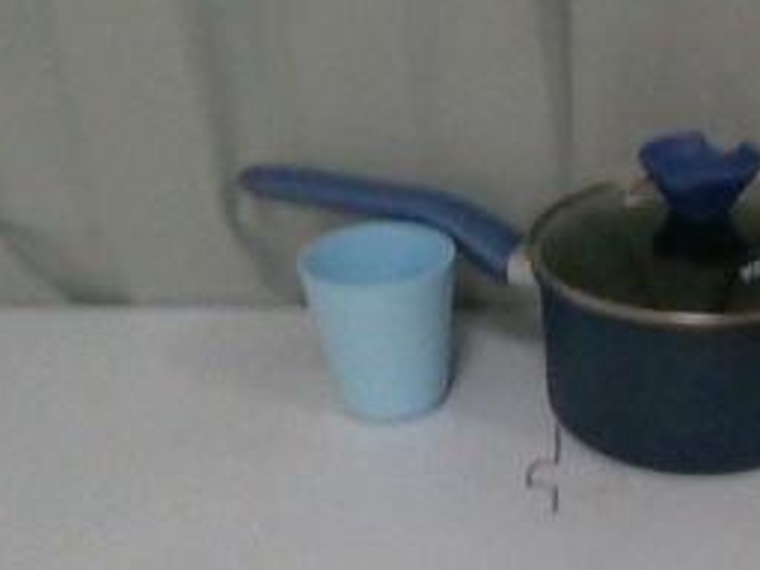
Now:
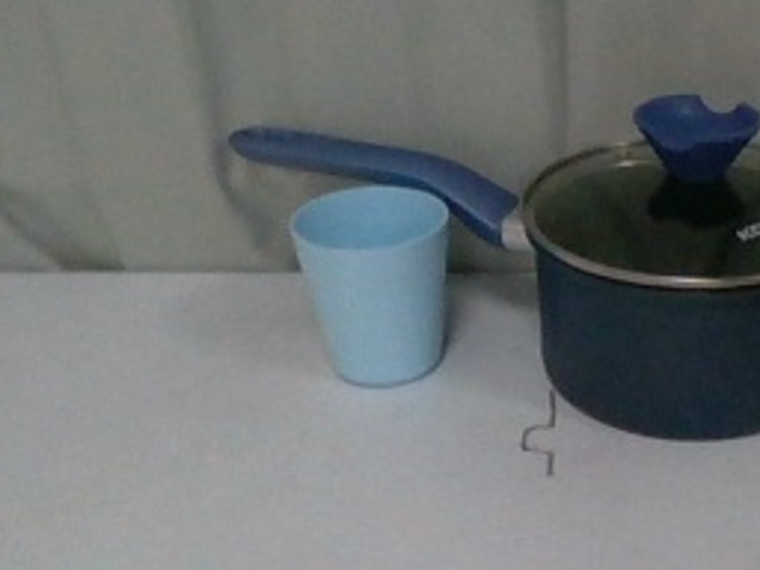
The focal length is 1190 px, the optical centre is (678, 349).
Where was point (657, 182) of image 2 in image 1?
[661, 220]
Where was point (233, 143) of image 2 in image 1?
[242, 181]
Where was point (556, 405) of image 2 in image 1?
[561, 440]
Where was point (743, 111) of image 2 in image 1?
[746, 149]
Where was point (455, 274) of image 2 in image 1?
[461, 310]
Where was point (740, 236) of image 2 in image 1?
[743, 272]
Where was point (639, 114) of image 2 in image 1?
[644, 152]
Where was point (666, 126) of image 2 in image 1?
[670, 164]
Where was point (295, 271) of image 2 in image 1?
[301, 307]
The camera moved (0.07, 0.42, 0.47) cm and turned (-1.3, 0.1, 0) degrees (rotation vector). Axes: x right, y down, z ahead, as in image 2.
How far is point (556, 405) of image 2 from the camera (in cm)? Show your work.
Same point in image 1: (561, 440)
Lens distortion: small
Corrected for the turn = (561, 440) rotated by (1.3, -0.1, 0) degrees = (559, 413)
Disparity in y = 413 − 405 = 8 px, too small to triangulate
Depth by eye ≈ 59.3 cm
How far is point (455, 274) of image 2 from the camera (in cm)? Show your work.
Same point in image 1: (461, 310)
Lens distortion: small
Corrected for the turn = (461, 310) rotated by (1.3, -0.1, 0) degrees = (459, 283)
Disparity in y = 283 − 274 = 9 px, too small to triangulate
Depth by eye ≈ 70.6 cm
